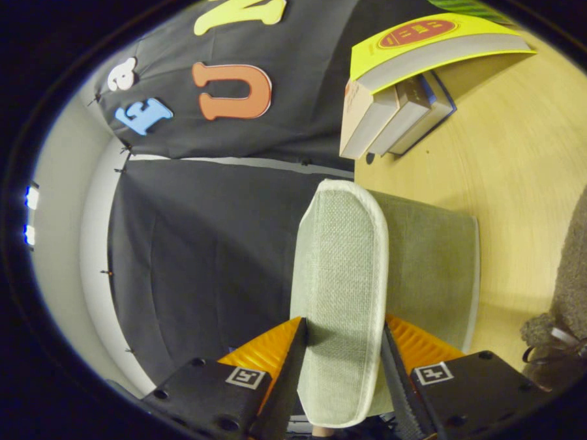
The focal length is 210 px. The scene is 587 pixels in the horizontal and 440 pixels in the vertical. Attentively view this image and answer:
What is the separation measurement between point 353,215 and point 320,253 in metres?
0.035

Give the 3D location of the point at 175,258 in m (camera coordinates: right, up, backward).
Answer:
(-0.648, -0.216, -1.017)

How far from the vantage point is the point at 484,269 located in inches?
5.94

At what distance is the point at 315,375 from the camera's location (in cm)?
11.2

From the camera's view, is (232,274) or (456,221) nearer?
(456,221)

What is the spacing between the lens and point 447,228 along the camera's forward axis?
156mm

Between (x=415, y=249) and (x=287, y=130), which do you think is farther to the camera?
(x=287, y=130)

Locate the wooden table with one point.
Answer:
[521, 161]

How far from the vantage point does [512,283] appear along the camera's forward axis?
0.109 meters

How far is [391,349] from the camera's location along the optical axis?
8.0 cm

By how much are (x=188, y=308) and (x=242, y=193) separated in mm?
740

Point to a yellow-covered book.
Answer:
(437, 45)

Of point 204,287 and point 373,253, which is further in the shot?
point 204,287

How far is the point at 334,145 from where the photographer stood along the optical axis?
2.646 feet

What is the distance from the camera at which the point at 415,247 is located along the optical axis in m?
0.143

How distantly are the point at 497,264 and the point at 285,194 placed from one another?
34.55 inches

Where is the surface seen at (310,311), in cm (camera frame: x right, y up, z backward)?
(0.9, -6.8, -12.6)

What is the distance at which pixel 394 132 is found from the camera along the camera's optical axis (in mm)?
282

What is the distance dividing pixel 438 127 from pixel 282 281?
90.4 cm
